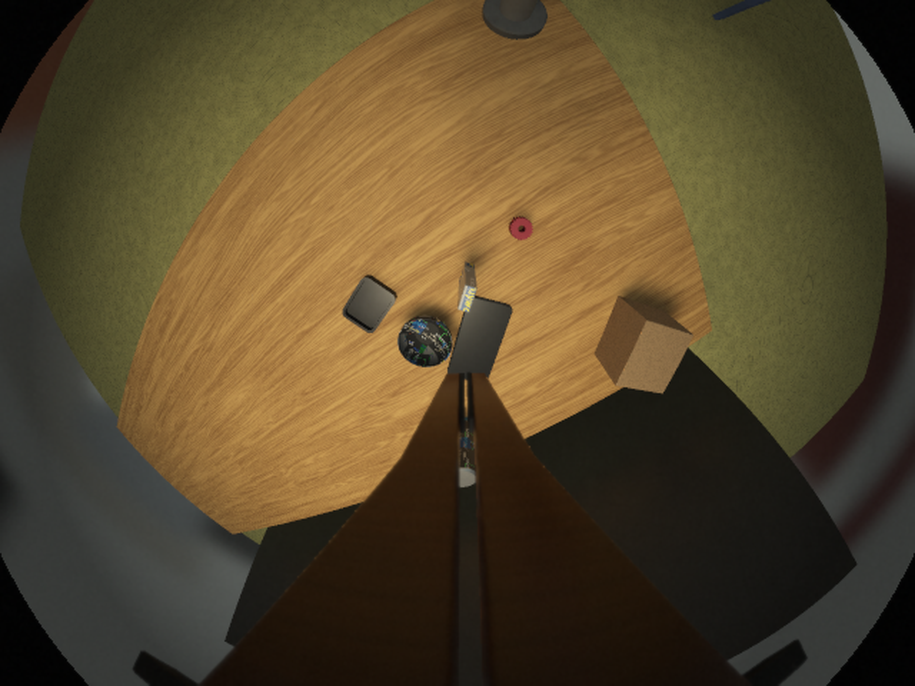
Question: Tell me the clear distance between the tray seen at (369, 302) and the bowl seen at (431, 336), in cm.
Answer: roughly 3.2cm

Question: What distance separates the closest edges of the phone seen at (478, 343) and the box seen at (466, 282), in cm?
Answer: roughly 1.9cm

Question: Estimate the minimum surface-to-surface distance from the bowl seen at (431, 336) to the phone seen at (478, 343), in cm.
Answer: roughly 1.4cm

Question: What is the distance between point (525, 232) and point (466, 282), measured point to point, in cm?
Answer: roughly 12.5cm

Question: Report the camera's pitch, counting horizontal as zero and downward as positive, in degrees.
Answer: roughly 62 degrees

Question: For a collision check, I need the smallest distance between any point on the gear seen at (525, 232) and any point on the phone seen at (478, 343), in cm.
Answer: roughly 10.2cm

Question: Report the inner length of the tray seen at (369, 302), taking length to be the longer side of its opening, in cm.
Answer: roughly 7.0cm

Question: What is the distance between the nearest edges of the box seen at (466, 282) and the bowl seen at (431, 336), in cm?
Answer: roughly 5.8cm

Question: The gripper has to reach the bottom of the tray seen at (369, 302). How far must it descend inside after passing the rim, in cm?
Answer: roughly 1.0cm

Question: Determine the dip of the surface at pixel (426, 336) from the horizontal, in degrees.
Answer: roughly 2 degrees

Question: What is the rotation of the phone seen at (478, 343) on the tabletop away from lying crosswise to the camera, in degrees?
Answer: roughly 76 degrees

